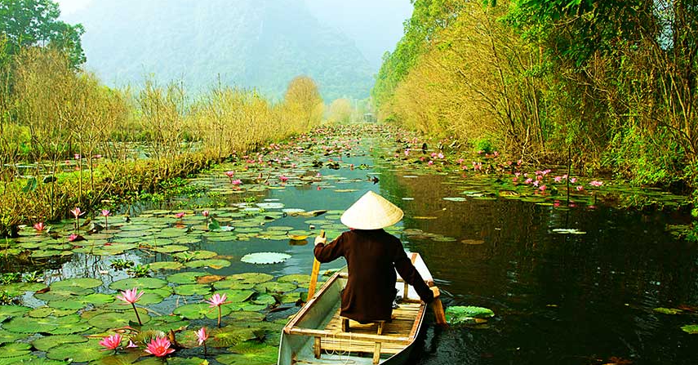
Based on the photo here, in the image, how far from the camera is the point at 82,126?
8.22 m

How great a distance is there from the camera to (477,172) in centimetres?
1441

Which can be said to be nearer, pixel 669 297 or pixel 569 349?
pixel 569 349

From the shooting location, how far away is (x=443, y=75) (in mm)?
18458

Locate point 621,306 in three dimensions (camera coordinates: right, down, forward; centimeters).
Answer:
(241, 110, 475)

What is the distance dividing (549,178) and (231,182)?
7.09 m

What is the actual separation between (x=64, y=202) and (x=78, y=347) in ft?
17.4

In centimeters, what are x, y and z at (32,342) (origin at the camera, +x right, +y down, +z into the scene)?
(-223, 113, 374)

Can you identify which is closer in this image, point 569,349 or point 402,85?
point 569,349

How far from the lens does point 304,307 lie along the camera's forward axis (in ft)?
12.4

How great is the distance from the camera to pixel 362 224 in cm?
363

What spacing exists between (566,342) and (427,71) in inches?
719

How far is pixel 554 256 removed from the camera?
21.0 feet

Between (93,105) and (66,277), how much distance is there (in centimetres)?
535

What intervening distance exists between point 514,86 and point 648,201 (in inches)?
251

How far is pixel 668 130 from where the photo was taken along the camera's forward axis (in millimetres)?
8863

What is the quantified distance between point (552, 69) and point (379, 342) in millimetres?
10081

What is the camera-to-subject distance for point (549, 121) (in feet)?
43.9

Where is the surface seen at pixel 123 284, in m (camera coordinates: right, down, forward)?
(-2.16, 0.98, 5.10)

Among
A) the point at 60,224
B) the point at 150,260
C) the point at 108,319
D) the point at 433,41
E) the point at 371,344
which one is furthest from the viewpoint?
the point at 433,41

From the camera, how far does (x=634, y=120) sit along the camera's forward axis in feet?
32.1

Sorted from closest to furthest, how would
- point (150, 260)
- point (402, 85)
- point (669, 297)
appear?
point (669, 297) → point (150, 260) → point (402, 85)
